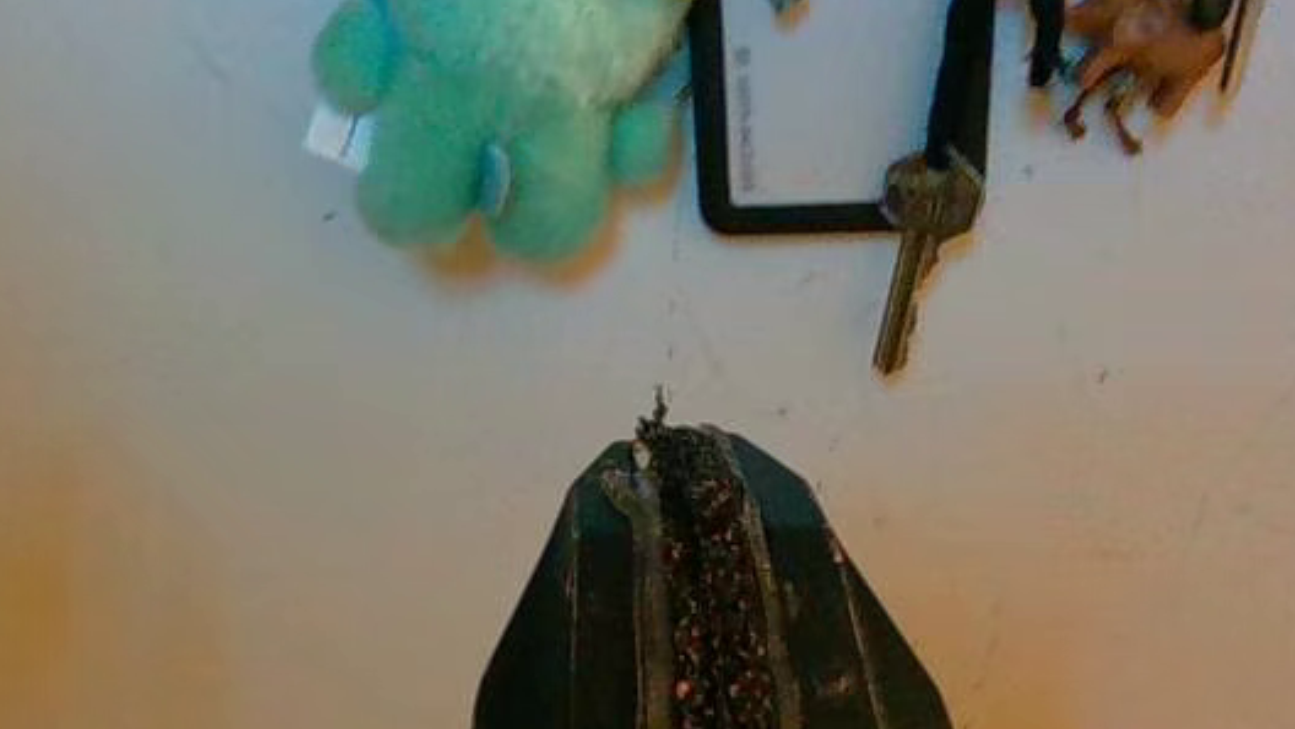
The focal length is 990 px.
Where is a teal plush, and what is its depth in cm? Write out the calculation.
Pixel: (504, 40)
Endpoints: (339, 6), (680, 44)
Apparent size = sqrt((680 - 339)**2 + (44 - 6)**2) = 343 px
Actual size ~ 7.9 cm
Depth = focal length * actual size / apparent size = 990 * 7.9 / 343 = 22.8 cm
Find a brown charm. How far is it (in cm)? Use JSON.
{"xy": [1126, 40], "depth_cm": 20.9}
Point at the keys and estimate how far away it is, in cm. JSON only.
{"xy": [911, 256], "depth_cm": 23.7}
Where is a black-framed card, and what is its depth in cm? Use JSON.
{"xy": [854, 30], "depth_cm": 22.6}
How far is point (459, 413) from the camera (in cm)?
28.9
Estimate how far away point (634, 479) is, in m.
0.092
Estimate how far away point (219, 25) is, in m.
0.271
